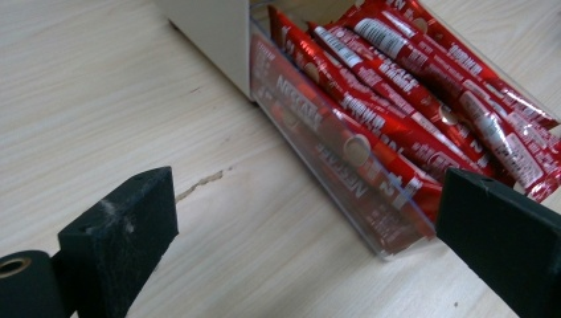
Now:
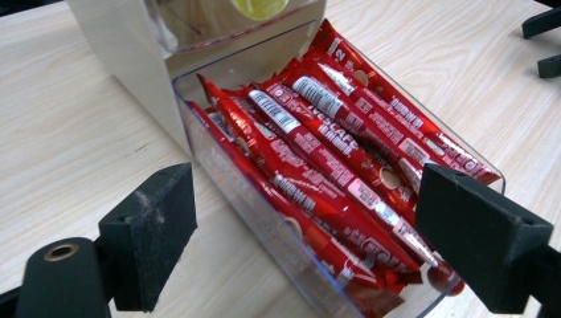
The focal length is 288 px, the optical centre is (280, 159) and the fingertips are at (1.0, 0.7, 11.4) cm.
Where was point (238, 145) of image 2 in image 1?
[306, 73]
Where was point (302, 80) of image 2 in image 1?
[364, 21]
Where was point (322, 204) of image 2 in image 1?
[391, 122]
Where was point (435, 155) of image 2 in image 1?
[495, 97]
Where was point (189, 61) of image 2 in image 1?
out of view
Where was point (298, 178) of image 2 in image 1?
[367, 100]
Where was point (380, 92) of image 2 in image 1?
[439, 39]
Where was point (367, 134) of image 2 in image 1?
[430, 70]
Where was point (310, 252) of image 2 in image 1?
[377, 166]
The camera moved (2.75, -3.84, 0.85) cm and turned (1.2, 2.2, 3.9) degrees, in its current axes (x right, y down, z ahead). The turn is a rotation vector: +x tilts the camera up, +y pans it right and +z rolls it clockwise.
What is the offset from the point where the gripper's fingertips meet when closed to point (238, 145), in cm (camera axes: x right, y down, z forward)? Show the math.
Same point in image 1: (306, 73)
Lens distortion: small
Corrected for the turn = (306, 73) rotated by (-1.2, -2.2, -3.9) degrees = (289, 79)
Shift in y = 79 − 145 = -66 px
Pixels from centre = 79 − 159 = -80 px
Depth = (focal length × move down − pixels from centre × move ahead) ÷ shift = (288 × (-3.84) − (-80) × 0.85) ÷ (-66) = (-1105.92 − (-68)) ÷ (-66) = -1037.92 ÷ (-66) = 15.7 cm
Right of the camera = (x − centre x) × depth ÷ focal length = (238 − 280) × 15.7 ÷ 288 = -2.3 cm
Down from the camera = (y − centre y) × depth ÷ focal length = (145 − 159) × 15.7 ÷ 288 = -0.8 cm
Offset = (right, down, depth) − fingertips = (-2.3, -0.8, 15.7) − (1.0, 0.7, 11.4) = (-3.3, -1.5, 4.3) cm
Is that point where the fingertips would close? no
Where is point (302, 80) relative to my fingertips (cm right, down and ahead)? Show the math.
Same point in image 1: (364, 21)
Lens distortion: small
Corrected for the turn = (364, 21) rotated by (-1.2, -2.2, -3.9) degrees = (342, 25)
Shift in y = 25 − 80 = -55 px
Pixels from centre = 25 − 159 = -134 px
Depth = (focal length × move down − pixels from centre × move ahead) ÷ shift = (288 × (-3.84) − (-134) × 0.85) ÷ (-55) = (-1105.92 − (-113.9)) ÷ (-55) = -992.02 ÷ (-55) = 18.0 cm
Right of the camera = (x − centre x) × depth ÷ focal length = (302 − 280) × 18.0 ÷ 288 = 1.4 cm
Down from the camera = (y − centre y) × depth ÷ focal length = (80 − 159) × 18.0 ÷ 288 = -4.9 cm
Offset = (right, down, depth) − fingertips = (1.4, -4.9, 18.0) − (1.0, 0.7, 11.4) = (0.4, -5.6, 6.6) cm
Is that point where the fingertips would close? no
